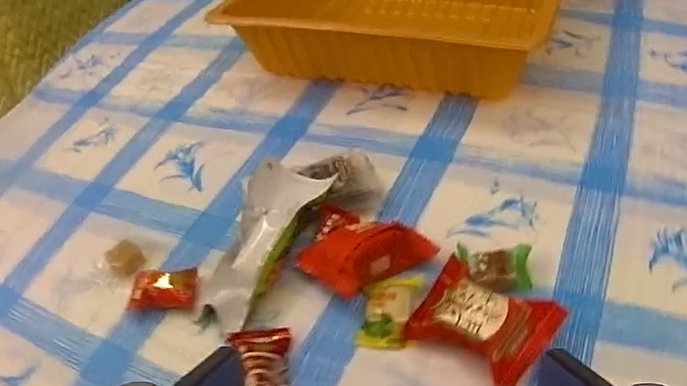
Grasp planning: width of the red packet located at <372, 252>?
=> Around 3.3 cm, I'd say.
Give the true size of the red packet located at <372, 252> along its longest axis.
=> My estimate is 5.9 cm.
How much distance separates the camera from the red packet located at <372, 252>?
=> I'd say 31.5 cm.
